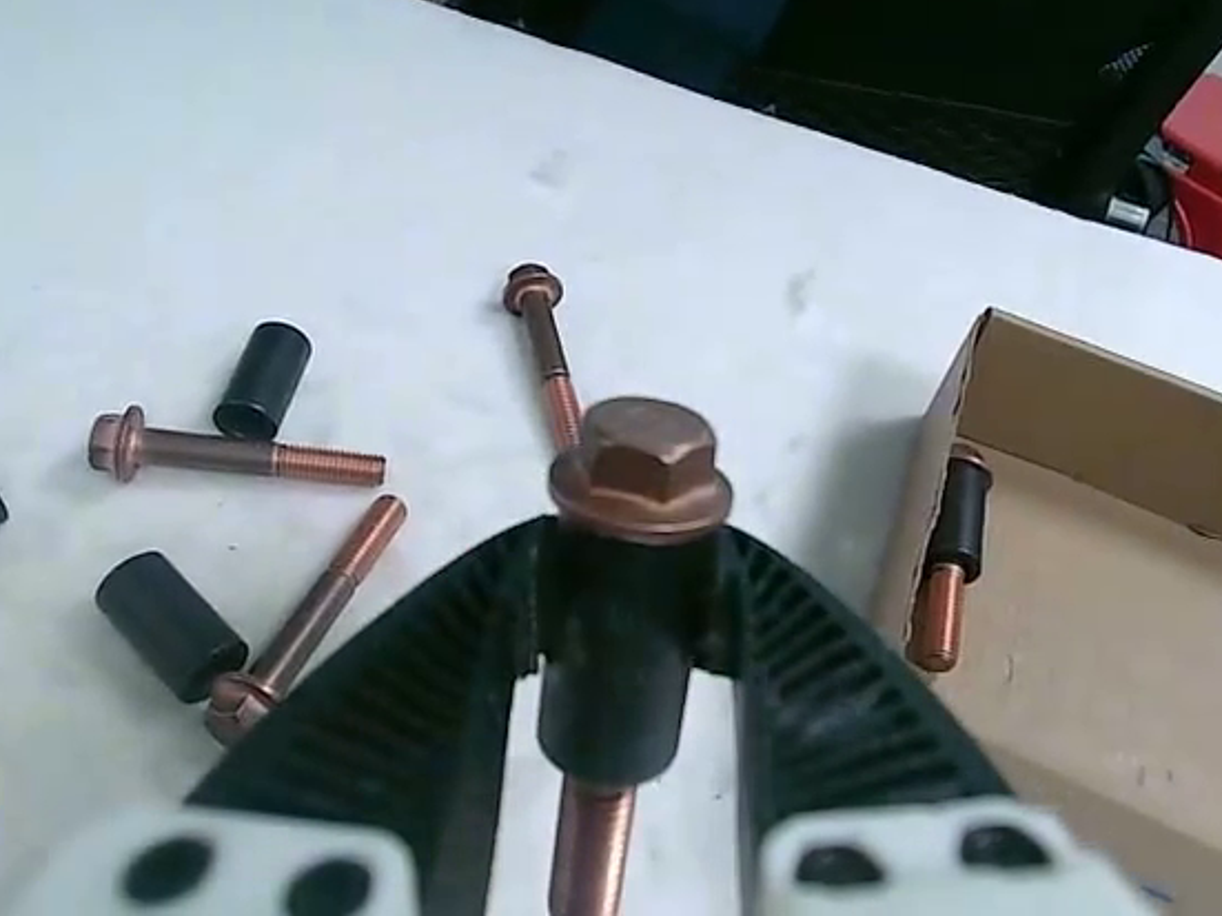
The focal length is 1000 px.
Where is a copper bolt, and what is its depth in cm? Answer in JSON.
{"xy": [240, 695], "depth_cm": 21.9}
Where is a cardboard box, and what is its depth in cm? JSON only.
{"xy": [1154, 677], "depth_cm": 28.4}
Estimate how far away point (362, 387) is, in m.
0.306
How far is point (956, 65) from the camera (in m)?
0.643
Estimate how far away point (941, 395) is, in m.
0.312
